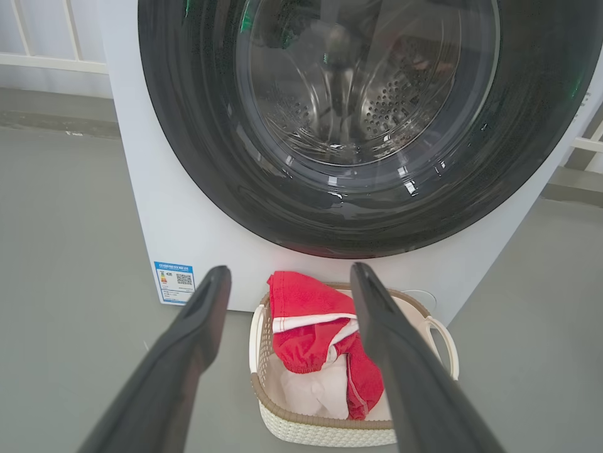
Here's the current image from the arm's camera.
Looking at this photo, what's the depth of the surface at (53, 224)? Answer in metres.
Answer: In this image, the depth of the surface at (53, 224) is roughly 0.659 m.
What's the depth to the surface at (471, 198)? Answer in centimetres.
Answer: Relative to the camera, the surface at (471, 198) sits at a depth of 42.7 cm.
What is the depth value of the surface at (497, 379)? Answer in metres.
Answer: Along the camera's viewing axis, the surface at (497, 379) is 0.642 m out.
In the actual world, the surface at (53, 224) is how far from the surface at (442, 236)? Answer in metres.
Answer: The estimated distance from the surface at (442, 236) to the surface at (53, 224) is 0.791 m.
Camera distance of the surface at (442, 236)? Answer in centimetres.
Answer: The surface at (442, 236) is at a depth of 45.0 cm.
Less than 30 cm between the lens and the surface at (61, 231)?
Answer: Nope
